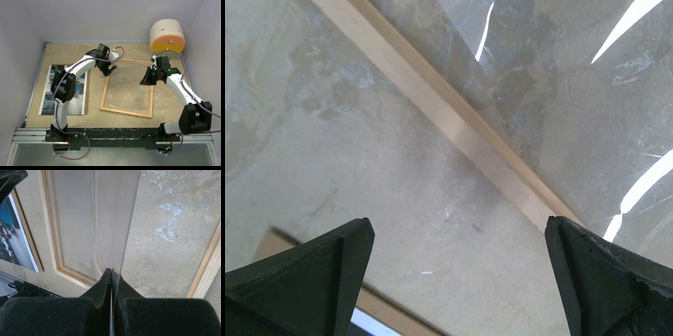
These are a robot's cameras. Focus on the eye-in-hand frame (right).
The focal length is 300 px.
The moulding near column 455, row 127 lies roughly 6.9 centimetres from the fingertips.
